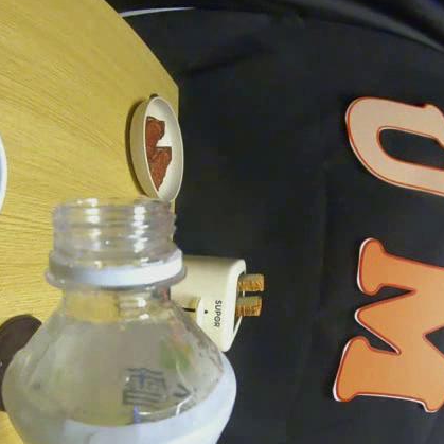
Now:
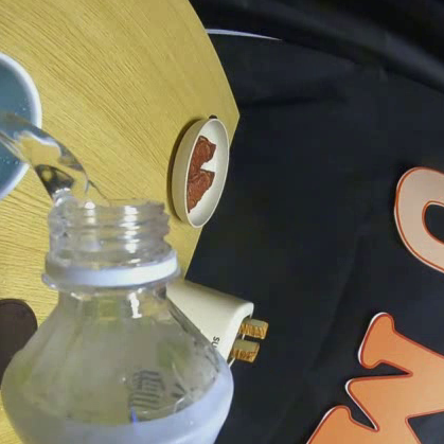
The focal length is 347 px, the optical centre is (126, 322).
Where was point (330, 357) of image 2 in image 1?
[331, 293]
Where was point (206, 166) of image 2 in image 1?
[161, 143]
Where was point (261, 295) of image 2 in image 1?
[248, 249]
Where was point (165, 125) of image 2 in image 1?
[112, 115]
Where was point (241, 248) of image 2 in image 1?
[216, 210]
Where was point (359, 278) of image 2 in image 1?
[336, 212]
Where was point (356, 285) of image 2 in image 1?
[336, 219]
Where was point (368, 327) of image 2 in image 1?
[359, 256]
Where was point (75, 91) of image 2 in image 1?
[18, 104]
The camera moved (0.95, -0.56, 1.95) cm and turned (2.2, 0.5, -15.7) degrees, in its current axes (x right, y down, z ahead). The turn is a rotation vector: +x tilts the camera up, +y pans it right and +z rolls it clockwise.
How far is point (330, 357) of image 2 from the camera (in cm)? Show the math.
In image 1: (331, 293)
Lens distortion: too large to triangulate
Depth by eye ≈ 57.8 cm
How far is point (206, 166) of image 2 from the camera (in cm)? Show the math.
In image 1: (161, 143)
Lens distortion: too large to triangulate
Depth by eye ≈ 54.8 cm
